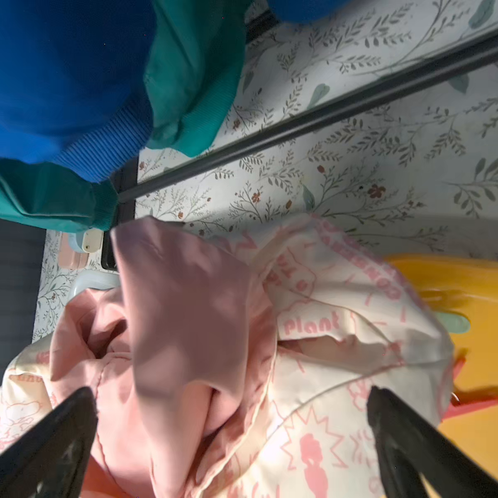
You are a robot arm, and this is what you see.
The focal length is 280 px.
[request] Is the red clothespin beyond where the jaws end up after a 3.8 in advance along their pointing direction? Reply YES or NO.
[reply] NO
[request] how far left or right do the fingers have to go to be in line with the red clothespin
[reply] right by 6.6 in
